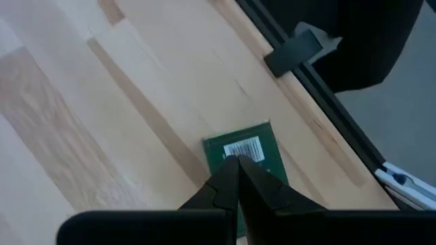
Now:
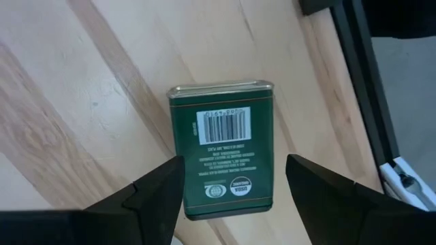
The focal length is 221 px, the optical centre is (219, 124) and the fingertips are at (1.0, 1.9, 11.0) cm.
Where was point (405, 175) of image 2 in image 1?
[397, 174]
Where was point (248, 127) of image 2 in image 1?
[261, 150]
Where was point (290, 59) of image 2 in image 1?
[276, 106]
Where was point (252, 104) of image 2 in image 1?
[259, 134]
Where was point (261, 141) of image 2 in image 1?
[272, 159]
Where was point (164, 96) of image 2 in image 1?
[195, 145]
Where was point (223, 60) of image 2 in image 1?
[232, 115]
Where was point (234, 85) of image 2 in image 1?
[243, 127]
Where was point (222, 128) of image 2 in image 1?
[243, 155]
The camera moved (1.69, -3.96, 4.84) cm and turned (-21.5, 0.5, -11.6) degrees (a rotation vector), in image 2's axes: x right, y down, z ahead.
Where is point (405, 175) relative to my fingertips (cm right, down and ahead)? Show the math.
Same point in image 1: (397, 174)
Lens distortion: small
With the camera's turn undone = (397, 174) rotated by (21.5, -0.5, 11.6) degrees = (382, 124)
Parallax in y = 124 - 175 = -51 px
Pixels from centre = 124 - 124 = 0 px
Depth = (focal length × move down - pixels from centre × move ahead) / parallax = (221 × (-3.96) - 0 × 4.84) / (-51) = (-875.16 - 0) / (-51) = -875.16 / (-51) = 17.2 cm
Right of the camera ≈ 14.7 cm
Down from the camera ≈ 4.1 cm
Offset = (right, down, depth) - fingertips = (14.7, 4.1, 17.2) - (1.0, 1.9, 11.0) = (13.7, 2.2, 6.2) cm
Between the fingers? no
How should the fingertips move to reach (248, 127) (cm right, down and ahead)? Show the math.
Same point in image 1: (261, 150)
Lens distortion: small
With the camera's turn undone = (261, 150) rotated by (21.5, -0.5, 11.6) degrees = (262, 74)
Parallax in y = 74 - 127 = -53 px
Pixels from centre = 74 - 124 = -50 px
Depth = (focal length × move down - pixels from centre × move ahead) / parallax = (221 × (-3.96) - (-50) × 4.84) / (-53) = (-875.16 - (-242)) / (-53) = -633.16 / (-53) = 11.9 cm
Right of the camera = (x - centre x) × depth / focal length = (248 - 219) × 11.9 / 221 = 1.6 cm
Down from the camera = (y - centre y) × depth / focal length = (127 - 124) × 11.9 / 221 = 0.2 cm
Offset = (right, down, depth) - fingertips = (1.6, 0.2, 11.9) - (1.0, 1.9, 11.0) = (0.6, -1.7, 0.9) cm
Between the fingers? maybe
